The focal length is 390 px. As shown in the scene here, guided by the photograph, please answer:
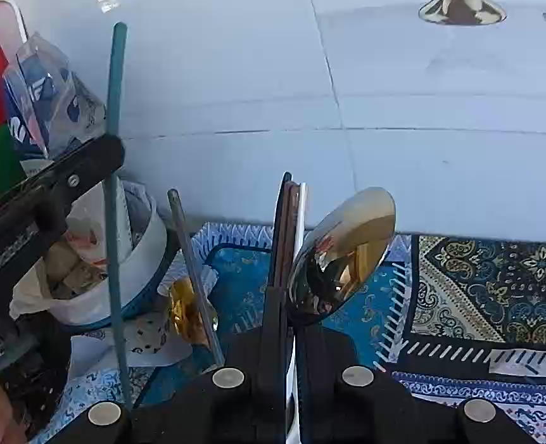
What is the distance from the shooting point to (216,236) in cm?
44.9

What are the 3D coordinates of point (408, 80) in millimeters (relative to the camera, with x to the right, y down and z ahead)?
(94, -98, 247)

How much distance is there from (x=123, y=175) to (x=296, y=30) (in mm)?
315

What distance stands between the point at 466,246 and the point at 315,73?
0.646 feet

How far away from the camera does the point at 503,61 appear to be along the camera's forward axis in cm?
20.5

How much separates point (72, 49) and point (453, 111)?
0.374 m

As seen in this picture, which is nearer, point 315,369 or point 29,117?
point 315,369

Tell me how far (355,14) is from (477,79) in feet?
0.306

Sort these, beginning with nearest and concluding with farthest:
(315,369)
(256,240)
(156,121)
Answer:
(315,369) → (156,121) → (256,240)

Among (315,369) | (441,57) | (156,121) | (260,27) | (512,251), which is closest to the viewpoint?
(315,369)

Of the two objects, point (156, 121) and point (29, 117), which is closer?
point (29, 117)

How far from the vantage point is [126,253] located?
1.246 feet

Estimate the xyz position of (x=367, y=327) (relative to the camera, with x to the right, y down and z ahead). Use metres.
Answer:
(0.090, 0.101, 0.357)

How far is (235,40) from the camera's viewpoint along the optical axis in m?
0.278

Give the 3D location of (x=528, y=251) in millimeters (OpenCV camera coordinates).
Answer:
(222, 28, 287)

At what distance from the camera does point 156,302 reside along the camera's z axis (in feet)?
1.461

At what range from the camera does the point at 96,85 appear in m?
0.370

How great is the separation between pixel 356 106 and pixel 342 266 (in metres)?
0.204

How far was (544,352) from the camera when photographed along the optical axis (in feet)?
0.885

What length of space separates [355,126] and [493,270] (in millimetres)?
181

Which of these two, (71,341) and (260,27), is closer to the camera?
(260,27)

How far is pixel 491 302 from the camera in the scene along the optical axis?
32.2cm

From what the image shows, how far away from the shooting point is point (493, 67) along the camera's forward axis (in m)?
0.211
